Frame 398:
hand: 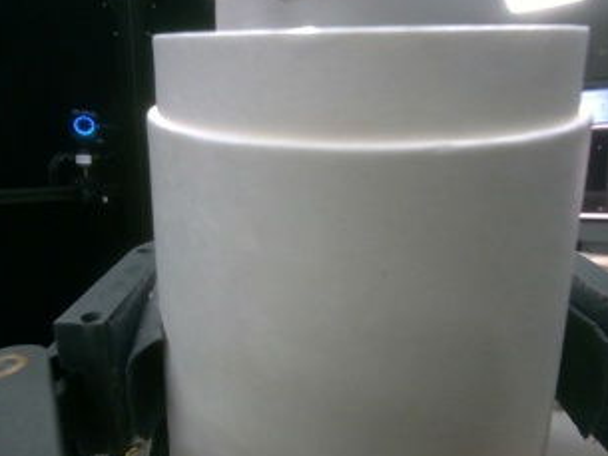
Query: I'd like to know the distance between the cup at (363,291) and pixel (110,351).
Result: ~40 millimeters
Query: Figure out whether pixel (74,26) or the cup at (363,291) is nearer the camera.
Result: the cup at (363,291)
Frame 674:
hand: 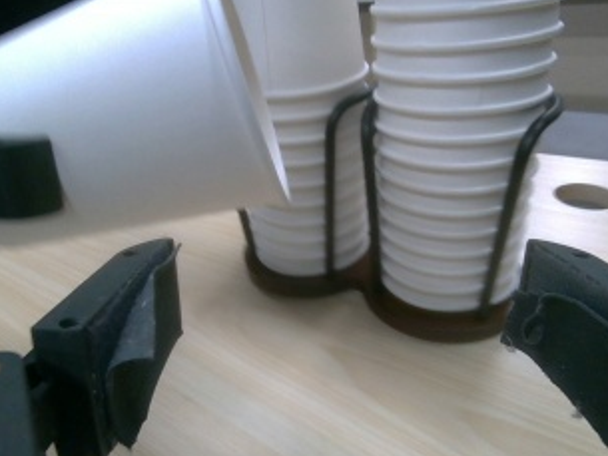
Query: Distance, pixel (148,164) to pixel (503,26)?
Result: ~150 millimeters
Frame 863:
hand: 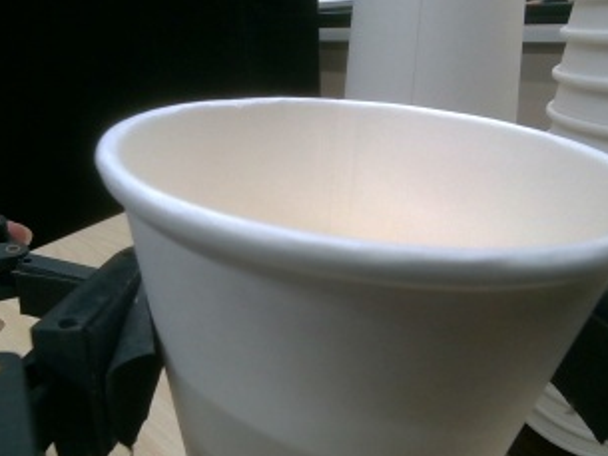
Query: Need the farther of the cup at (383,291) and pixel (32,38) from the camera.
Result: pixel (32,38)
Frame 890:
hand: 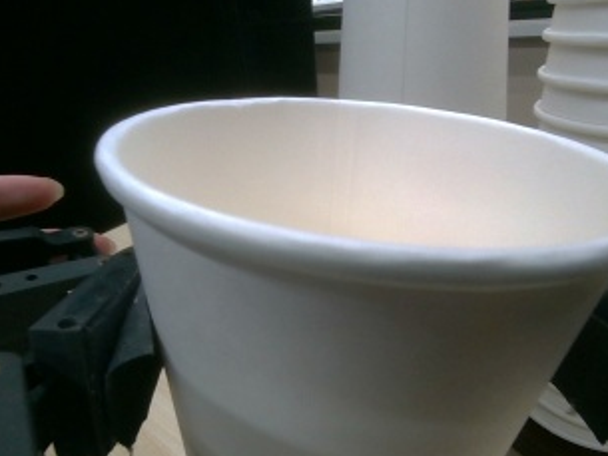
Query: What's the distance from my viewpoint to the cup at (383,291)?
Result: ~42 millimeters
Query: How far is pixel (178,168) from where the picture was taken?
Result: ~86 millimeters
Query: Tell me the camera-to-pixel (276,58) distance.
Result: ~1335 millimeters
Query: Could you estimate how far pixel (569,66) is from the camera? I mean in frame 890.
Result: ~154 millimeters
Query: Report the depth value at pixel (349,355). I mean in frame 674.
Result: ~254 millimeters
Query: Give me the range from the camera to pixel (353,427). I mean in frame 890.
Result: ~55 millimeters
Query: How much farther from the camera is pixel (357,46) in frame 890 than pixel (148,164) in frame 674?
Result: 62 millimeters
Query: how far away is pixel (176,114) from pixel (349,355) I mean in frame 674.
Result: ~184 millimeters
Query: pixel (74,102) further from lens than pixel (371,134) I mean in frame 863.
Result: yes
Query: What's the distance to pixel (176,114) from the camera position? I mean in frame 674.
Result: ~115 millimeters
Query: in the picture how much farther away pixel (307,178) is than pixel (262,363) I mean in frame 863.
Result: ~67 millimeters
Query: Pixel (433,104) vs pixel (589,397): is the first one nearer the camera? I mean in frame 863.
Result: no
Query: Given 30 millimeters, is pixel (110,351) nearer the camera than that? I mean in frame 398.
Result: no
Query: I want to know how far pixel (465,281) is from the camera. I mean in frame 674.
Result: ~239 millimeters
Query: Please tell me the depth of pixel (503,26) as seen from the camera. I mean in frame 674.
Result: ~175 millimeters
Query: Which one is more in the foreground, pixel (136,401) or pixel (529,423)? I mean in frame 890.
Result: pixel (136,401)
